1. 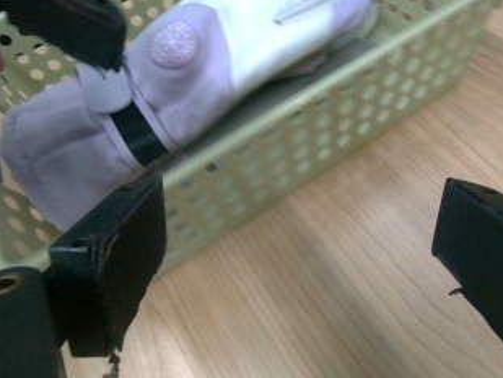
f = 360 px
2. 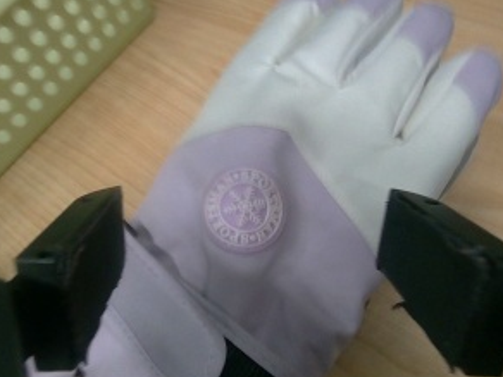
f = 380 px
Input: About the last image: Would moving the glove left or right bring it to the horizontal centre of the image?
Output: left
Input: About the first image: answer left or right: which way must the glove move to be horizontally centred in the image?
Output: right
